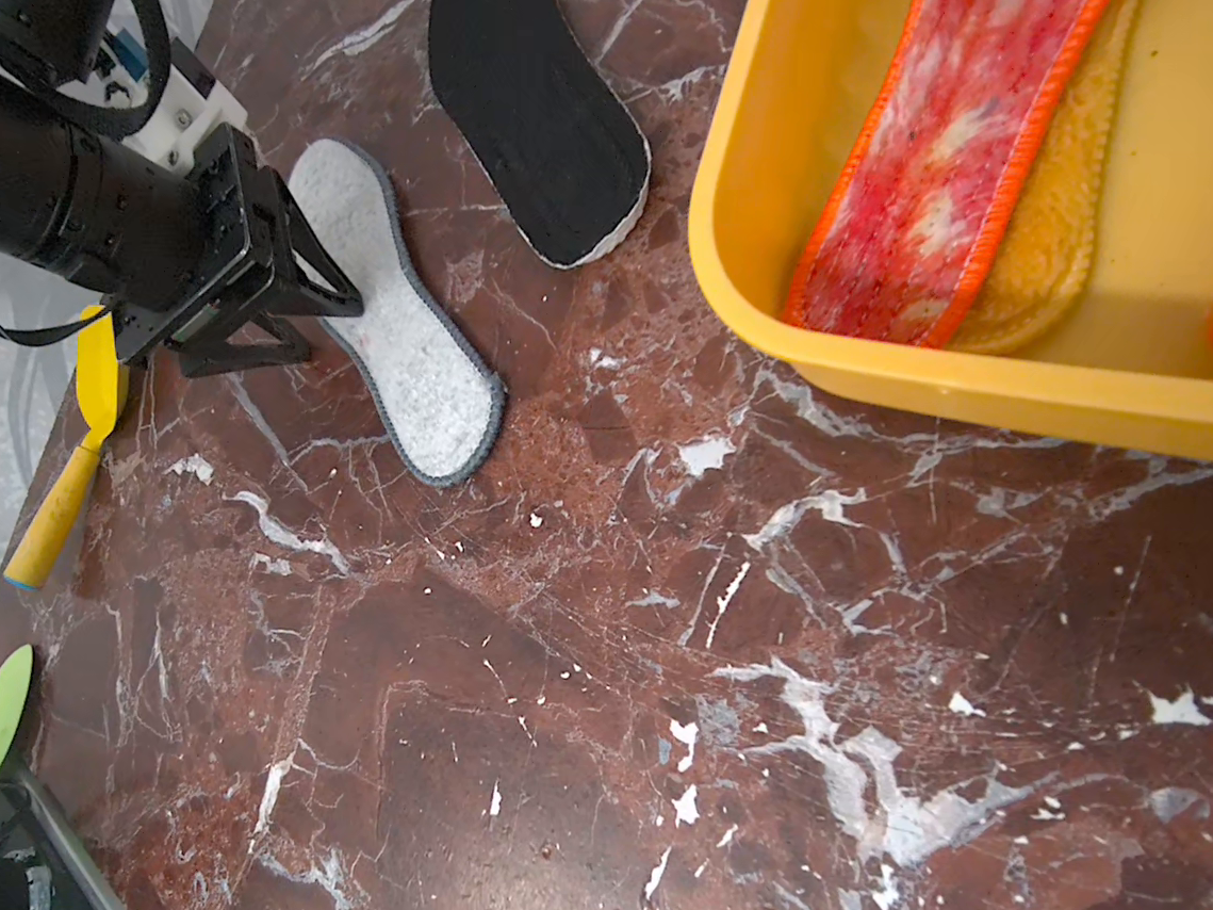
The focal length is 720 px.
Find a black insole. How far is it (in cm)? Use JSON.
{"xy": [554, 136], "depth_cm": 34.1}
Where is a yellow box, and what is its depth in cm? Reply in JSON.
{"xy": [1129, 380], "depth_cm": 15.4}
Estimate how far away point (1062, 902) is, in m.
0.199
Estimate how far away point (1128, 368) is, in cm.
21.0
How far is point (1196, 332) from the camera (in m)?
0.203
